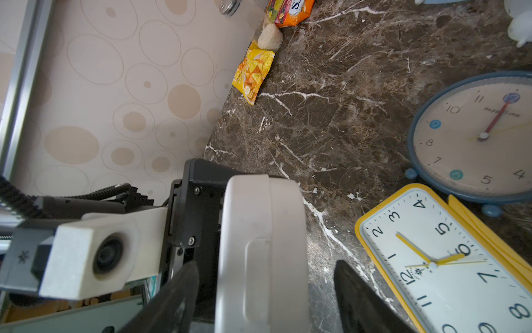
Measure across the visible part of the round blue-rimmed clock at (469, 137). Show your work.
True size ~ 12.0 cm
Endpoints: (469, 78), (469, 200)
Size in pixels = 200 - 78 = 122 px
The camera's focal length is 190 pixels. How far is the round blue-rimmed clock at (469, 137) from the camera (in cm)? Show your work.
Distance = focal length * true size / size in pixels = 190 * 12.0 / 122 = 18.7 cm
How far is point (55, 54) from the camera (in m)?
0.419
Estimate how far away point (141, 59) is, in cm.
51.0
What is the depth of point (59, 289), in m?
0.081
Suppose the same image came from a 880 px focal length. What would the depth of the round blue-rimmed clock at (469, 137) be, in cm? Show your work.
Distance = focal length * true size / size in pixels = 880 * 12.0 / 122 = 86.6 cm
